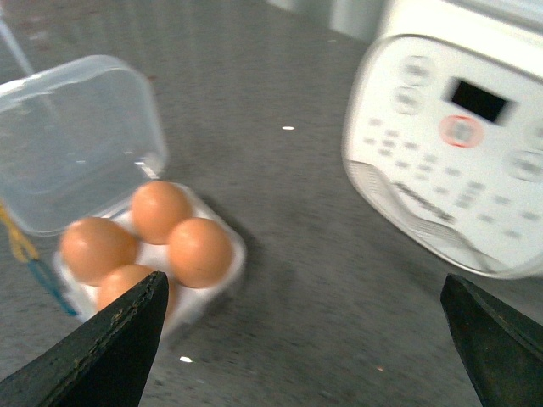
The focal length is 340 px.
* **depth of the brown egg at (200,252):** 206 mm
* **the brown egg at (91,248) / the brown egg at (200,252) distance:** 67 mm
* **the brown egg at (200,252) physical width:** 39 mm
